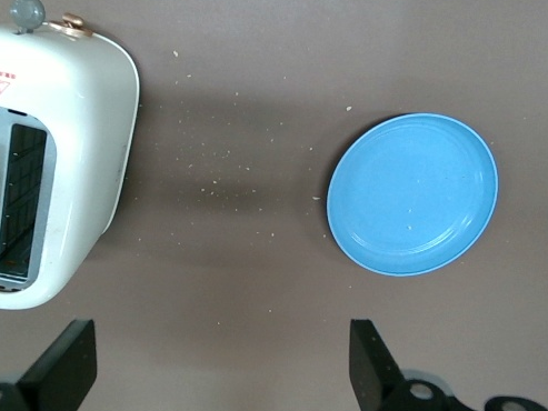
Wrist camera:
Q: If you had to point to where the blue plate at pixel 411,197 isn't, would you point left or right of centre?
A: left
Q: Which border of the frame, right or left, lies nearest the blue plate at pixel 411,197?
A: right
